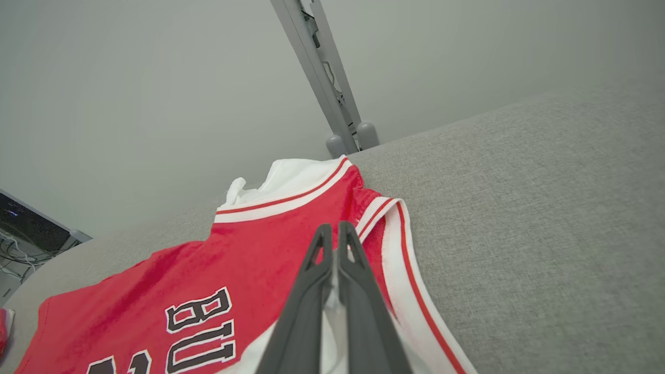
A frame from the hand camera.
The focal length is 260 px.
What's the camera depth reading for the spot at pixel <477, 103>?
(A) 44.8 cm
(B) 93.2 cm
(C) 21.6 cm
A
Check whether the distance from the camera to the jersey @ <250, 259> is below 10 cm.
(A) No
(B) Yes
A
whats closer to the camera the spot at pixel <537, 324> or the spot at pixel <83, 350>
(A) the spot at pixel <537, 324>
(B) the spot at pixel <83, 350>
A
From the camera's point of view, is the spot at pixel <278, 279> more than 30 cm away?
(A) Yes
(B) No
B
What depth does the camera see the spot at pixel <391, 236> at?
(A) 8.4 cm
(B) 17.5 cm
B
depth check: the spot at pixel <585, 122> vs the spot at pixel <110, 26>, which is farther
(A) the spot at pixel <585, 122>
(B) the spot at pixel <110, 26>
B
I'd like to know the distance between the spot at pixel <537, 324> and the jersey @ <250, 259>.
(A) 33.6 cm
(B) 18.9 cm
B
